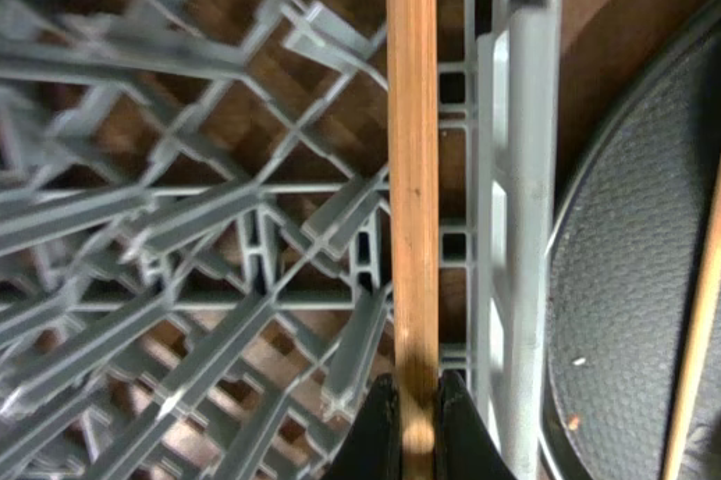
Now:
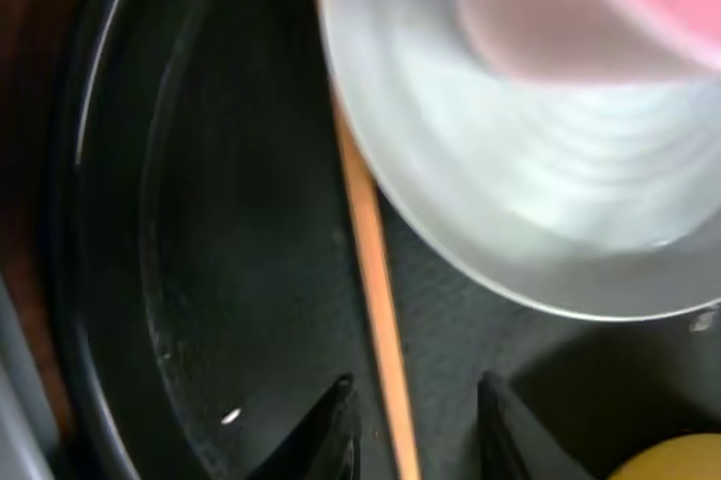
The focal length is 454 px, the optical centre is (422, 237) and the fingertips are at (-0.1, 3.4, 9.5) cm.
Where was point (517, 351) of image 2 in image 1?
out of view
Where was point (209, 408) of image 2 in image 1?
[565, 347]
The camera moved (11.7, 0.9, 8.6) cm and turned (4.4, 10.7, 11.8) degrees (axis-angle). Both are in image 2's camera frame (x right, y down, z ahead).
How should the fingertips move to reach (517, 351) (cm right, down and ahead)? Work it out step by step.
Same point in image 1: out of view, so can't triangulate
Depth ≈ 16.7 cm
Right of the camera = (x − centre x) × depth ÷ focal length = (517 − 422) × 16.7 ÷ 454 = 3.5 cm
Down from the camera = (y − centre y) × depth ÷ focal length = (351 − 237) × 16.7 ÷ 454 = 4.2 cm
From the fingertips = (right, down, depth) − fingertips = (3.5, 4.2, 16.7) − (-0.1, 3.4, 9.5) = (3.6, 0.8, 7.2) cm
If I closed now, would that point be between the fingertips? no
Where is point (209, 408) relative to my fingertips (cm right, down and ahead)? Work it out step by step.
Same point in image 1: (565, 347)
Lens distortion: small
Without the rotation = (565, 347) rotated by (-4.4, -10.7, -11.8) degrees = (501, 356)
Parallax in x = 501 − 209 = 292 px
Pixels from centre = 501 − 422 = 79 px
Depth = (focal length × move right − pixels from centre × move ahead) ÷ parallax = (454 × 11.7 − 79 × 8.6) ÷ 292 = (5311.8 − 679.4) ÷ 292 = 4632.4 ÷ 292 = 15.9 cm
Right of the camera ≈ -7.6 cm
Down from the camera ≈ 6.1 cm
From the fingertips = (right, down, depth) − fingertips = (-7.6, 6.1, 15.9) − (-0.1, 3.4, 9.5) = (-7.5, 2.7, 6.4) cm
If I closed now, would that point be between the fingertips? no
